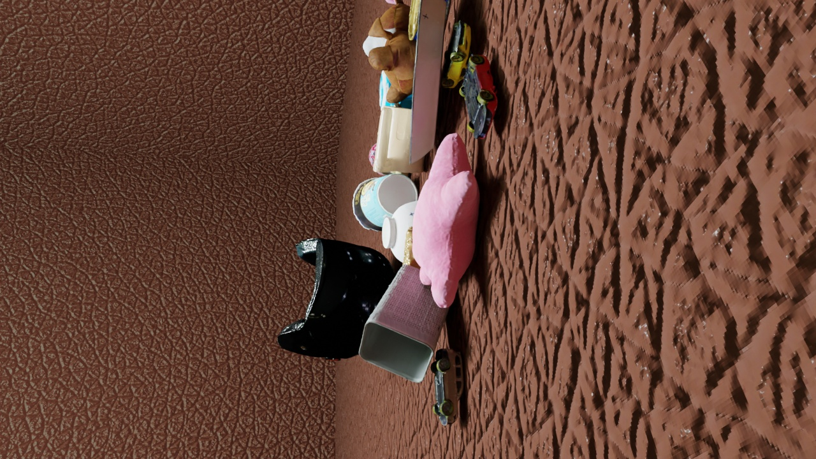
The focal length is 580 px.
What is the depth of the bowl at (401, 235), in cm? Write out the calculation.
Endpoints: (409, 202), (403, 262)
Physical size ≈ 9.7 cm
Size in the image = √((409 - 403)² + (262 - 202)²) = 60 px
Depth = focal length · physical size / size in the image = 580 · 9.7 / 60 = 93.8 cm
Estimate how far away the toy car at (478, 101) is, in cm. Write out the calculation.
Endpoints: (469, 57), (485, 136)
Physical size ≈ 8.8 cm
Size in the image = √((485 - 469)² + (136 - 57)²) = 81 px
Depth = focal length · physical size / size in the image = 580 · 8.8 / 81 = 63.0 cm
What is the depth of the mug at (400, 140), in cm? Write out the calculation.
Endpoints: (397, 107), (397, 173)
Physical size ≈ 10.9 cm
Size in the image = 173 - 107 = 66 px
Depth = focal length · physical size / size in the image = 580 · 10.9 / 66 = 95.8 cm
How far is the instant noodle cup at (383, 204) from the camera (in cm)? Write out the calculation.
Endpoints: (358, 221), (409, 177)
Physical size ≈ 12.4 cm
Size in the image = √((409 - 358)² + (221 - 177)²) = 67 px
Depth = focal length · physical size / size in the image = 580 · 12.4 / 67 = 107.3 cm
